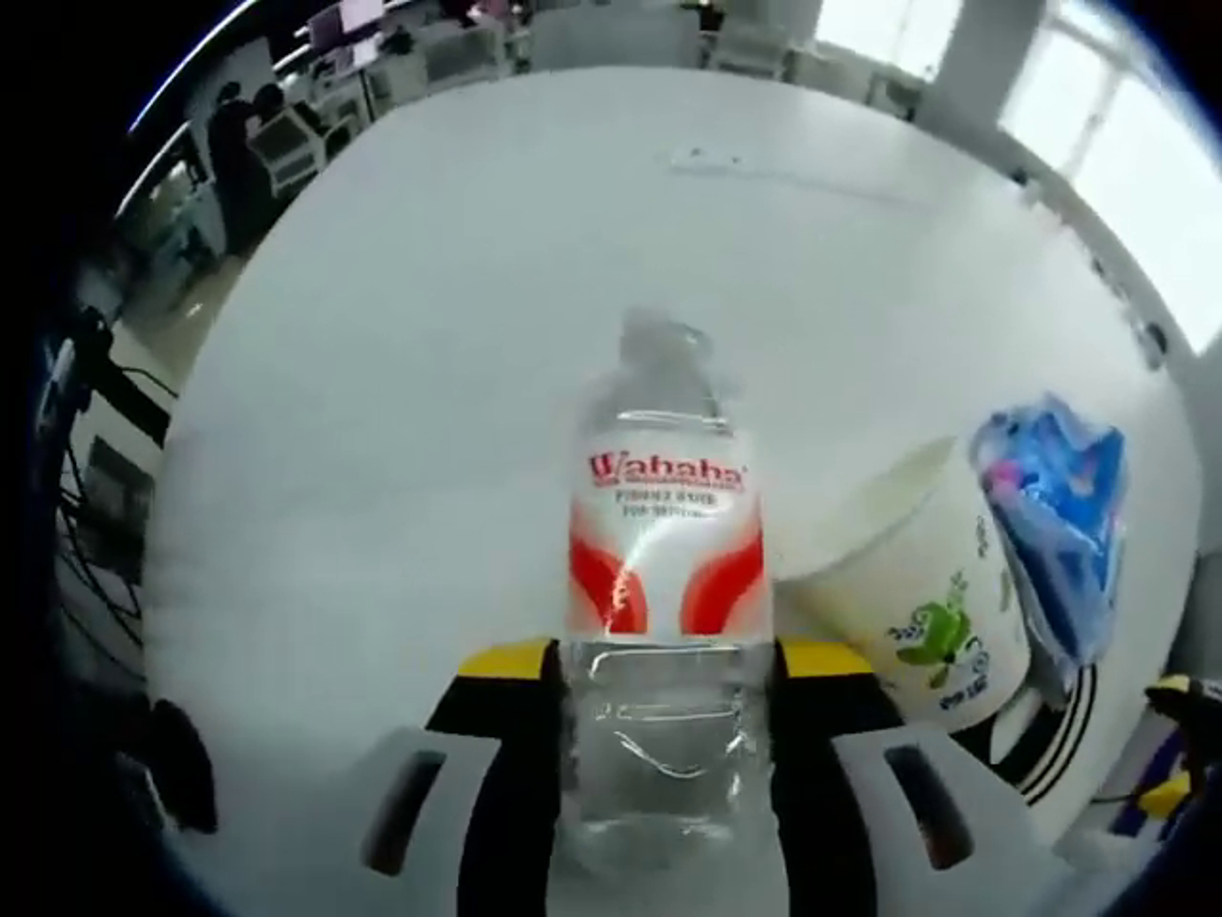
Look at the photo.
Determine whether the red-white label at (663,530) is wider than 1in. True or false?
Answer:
True
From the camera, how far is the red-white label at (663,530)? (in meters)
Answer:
Roughly 0.091m
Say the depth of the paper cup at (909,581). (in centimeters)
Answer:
Roughly 8.4cm
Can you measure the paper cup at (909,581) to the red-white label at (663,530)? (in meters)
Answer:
Roughly 0.064m
